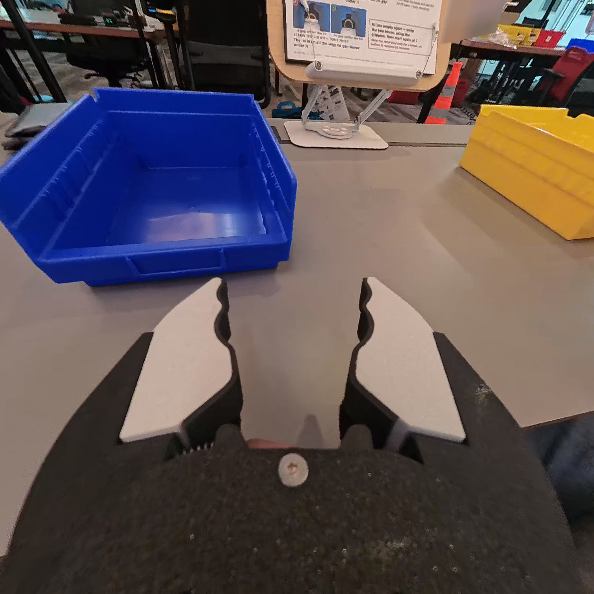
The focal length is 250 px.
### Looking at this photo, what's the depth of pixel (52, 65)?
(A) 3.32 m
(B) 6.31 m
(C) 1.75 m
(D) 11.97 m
A

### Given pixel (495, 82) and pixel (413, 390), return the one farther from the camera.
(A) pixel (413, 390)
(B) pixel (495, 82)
B

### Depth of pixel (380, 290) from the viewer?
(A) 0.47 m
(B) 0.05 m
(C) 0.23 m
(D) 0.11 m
D

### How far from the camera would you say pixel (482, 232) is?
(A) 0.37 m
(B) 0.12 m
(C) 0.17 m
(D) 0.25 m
A

